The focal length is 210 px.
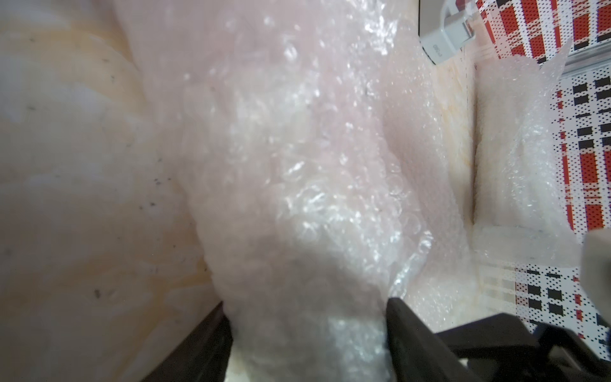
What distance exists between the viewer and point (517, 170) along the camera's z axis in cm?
29.3

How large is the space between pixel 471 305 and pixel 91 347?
40.0cm

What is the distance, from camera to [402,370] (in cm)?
7.9

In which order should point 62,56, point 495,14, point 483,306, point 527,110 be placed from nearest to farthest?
point 62,56, point 527,110, point 483,306, point 495,14

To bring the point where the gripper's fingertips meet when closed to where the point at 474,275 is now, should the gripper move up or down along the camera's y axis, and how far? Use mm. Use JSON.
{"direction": "down", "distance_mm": 71}

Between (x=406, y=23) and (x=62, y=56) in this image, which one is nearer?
(x=62, y=56)

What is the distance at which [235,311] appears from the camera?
0.272 ft

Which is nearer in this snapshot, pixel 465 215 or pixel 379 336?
pixel 379 336

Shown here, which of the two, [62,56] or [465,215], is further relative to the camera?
[465,215]

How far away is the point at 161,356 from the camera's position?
87mm

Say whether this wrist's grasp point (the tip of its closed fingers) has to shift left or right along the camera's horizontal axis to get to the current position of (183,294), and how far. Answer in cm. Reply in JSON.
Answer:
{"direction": "left", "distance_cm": 5.4}

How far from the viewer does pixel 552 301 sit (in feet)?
1.691

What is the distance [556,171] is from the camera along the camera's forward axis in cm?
28.5

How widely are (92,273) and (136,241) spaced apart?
0.050ft

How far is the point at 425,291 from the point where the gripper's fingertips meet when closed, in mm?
187

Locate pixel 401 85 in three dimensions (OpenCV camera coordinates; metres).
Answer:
(0.093, -0.097, 0.215)

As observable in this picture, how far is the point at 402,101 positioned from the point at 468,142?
0.200m

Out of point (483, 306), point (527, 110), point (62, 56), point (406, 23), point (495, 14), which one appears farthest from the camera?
point (495, 14)

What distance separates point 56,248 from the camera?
0.071 metres

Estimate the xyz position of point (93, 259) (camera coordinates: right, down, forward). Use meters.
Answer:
(-0.076, 0.023, 0.076)

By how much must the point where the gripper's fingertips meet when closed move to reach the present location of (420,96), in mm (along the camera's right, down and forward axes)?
(125, -148, 146)

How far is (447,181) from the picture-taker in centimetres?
27.8

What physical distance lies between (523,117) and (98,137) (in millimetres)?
455

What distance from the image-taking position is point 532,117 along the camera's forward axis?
30.4cm

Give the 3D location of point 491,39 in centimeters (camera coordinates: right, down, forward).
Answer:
(46.2, -35.2, 54.0)

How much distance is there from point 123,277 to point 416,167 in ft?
0.791
